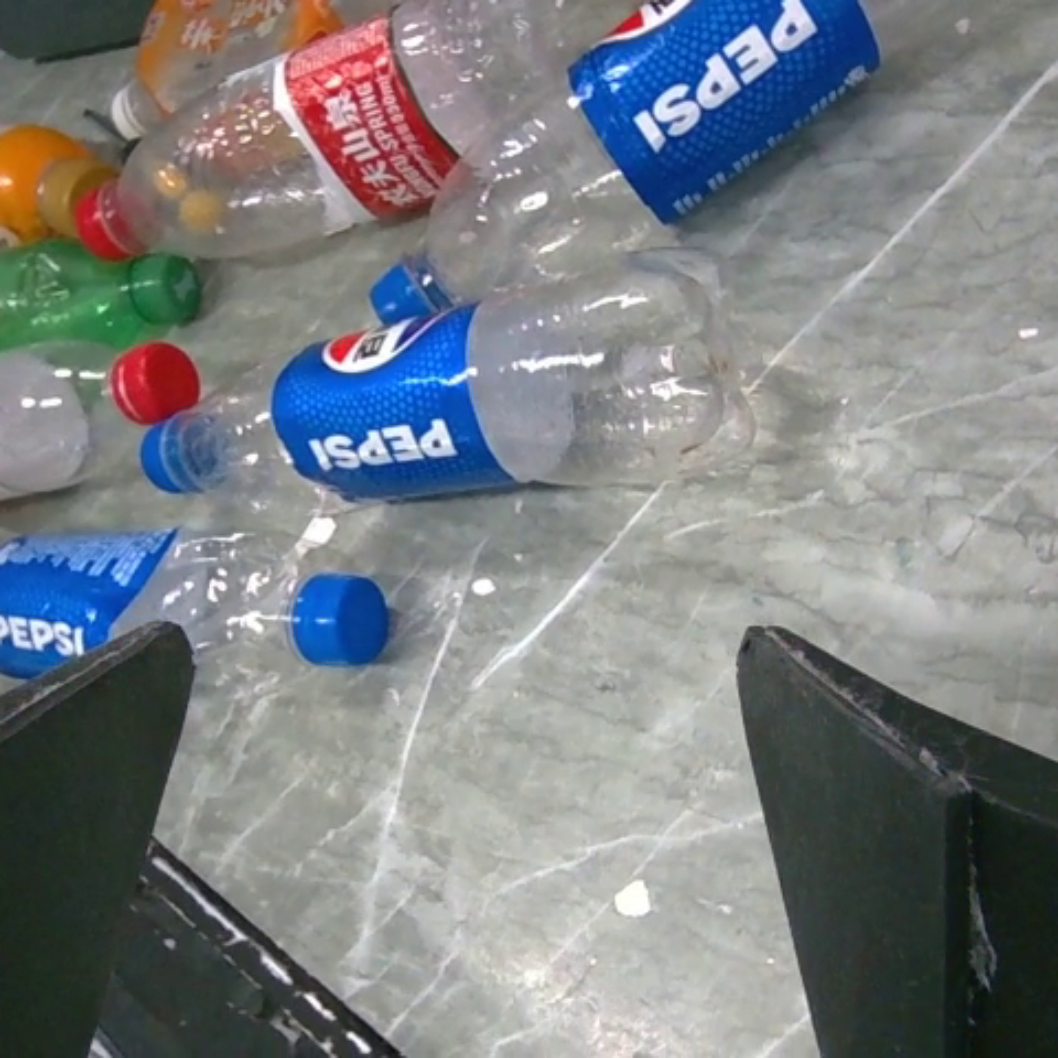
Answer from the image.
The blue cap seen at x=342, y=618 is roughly 3 centimetres across.
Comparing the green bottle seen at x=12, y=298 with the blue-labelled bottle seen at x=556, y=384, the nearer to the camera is the blue-labelled bottle.
